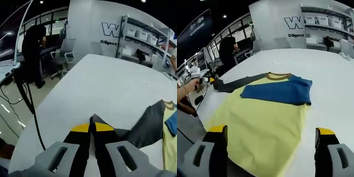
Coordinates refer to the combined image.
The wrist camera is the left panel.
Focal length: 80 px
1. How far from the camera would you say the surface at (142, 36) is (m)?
1.32 m
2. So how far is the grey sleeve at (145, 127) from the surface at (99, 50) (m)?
1.98 m
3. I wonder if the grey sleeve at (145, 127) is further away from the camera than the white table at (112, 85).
no
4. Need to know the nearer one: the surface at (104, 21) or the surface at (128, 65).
the surface at (128, 65)
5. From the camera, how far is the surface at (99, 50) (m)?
1.82 m
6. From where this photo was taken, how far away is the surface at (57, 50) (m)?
1.80 m
